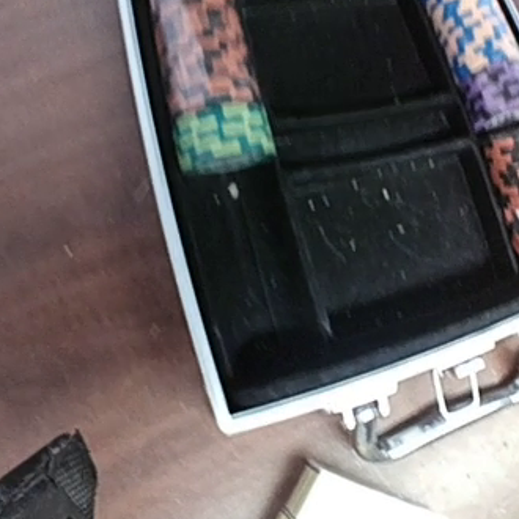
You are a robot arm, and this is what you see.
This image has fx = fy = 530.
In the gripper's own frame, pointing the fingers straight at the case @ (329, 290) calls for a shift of 1 cm to the right and 4 cm down.
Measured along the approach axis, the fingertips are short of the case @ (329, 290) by 13 cm.
